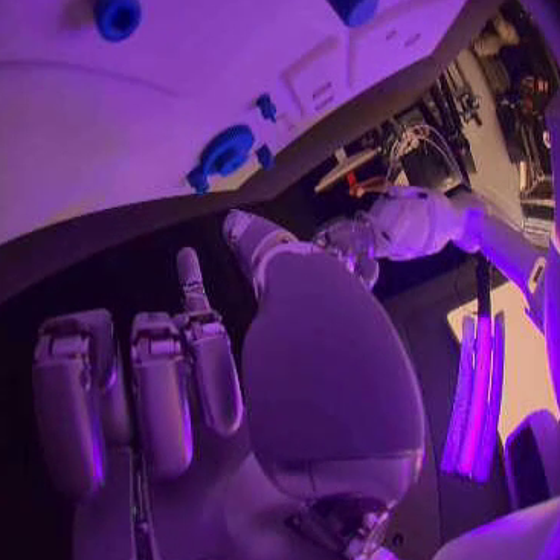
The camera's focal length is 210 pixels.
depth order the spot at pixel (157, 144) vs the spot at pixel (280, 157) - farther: the spot at pixel (280, 157)
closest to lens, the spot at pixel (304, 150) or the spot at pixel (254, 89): the spot at pixel (254, 89)
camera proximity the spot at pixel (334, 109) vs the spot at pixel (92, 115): the spot at pixel (92, 115)
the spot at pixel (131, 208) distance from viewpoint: 16.8 cm
